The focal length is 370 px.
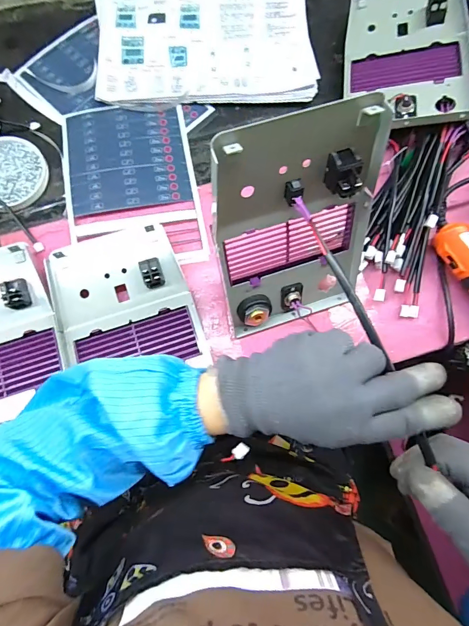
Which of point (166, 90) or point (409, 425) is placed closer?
point (409, 425)

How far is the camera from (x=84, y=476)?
0.897 feet

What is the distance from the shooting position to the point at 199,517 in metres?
0.293

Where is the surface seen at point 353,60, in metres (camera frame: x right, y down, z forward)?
(0.169, -0.360, 0.516)

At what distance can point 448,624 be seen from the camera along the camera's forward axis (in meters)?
0.229

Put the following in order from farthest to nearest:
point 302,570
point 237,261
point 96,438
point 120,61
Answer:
1. point 120,61
2. point 237,261
3. point 96,438
4. point 302,570

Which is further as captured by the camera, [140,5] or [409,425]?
[140,5]

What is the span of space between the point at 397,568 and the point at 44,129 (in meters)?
0.616

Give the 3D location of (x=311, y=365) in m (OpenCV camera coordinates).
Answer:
(0.052, 0.035, 0.245)

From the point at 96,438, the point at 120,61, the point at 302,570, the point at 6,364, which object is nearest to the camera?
the point at 302,570

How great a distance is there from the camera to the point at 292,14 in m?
0.539

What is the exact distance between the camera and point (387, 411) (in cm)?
24.5

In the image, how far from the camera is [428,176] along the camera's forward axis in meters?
0.450

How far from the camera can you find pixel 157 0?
1.785 ft

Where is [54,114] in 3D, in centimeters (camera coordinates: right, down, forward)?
(-24.6, -27.0, 49.6)

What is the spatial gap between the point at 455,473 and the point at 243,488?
0.568 ft

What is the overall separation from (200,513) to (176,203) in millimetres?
347

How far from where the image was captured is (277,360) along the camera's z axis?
0.261m

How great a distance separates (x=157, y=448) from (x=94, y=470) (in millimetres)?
59

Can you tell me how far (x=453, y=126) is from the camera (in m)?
0.453

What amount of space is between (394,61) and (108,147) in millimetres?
407

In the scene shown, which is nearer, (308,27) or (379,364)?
(379,364)

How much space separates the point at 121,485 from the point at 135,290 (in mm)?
210
